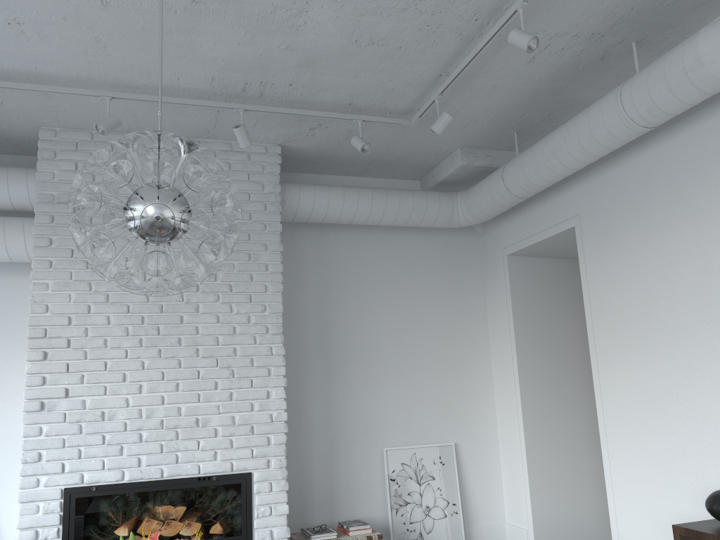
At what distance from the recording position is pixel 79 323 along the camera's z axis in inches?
160

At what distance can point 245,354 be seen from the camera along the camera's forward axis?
14.3 feet

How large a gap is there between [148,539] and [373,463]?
133 inches

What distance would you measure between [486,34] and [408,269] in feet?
8.15

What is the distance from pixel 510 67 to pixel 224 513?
3.38m

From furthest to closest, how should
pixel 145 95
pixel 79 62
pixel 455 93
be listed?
1. pixel 455 93
2. pixel 145 95
3. pixel 79 62

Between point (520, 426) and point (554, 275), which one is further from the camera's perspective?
point (554, 275)

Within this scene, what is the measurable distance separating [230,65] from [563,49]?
193 cm

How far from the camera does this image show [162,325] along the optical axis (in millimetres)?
4241

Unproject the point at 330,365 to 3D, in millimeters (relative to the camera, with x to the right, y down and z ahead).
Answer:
(-246, 790, 5133)

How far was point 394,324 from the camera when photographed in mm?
5377

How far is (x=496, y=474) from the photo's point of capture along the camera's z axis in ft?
17.7

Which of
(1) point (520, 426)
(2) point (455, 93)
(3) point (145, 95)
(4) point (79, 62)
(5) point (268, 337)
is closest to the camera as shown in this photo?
(4) point (79, 62)

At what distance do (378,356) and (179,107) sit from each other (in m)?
2.53

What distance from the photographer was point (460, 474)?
17.3 ft

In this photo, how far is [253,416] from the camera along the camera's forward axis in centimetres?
429

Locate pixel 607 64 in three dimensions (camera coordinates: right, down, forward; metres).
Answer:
(1.51, -1.26, 3.81)

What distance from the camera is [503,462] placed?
17.6 ft

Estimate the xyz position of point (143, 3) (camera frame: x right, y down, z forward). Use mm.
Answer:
(-1049, -1287, 3016)

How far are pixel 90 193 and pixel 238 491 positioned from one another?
2863 millimetres

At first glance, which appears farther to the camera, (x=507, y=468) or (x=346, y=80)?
(x=507, y=468)

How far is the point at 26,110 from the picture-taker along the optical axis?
4.02m
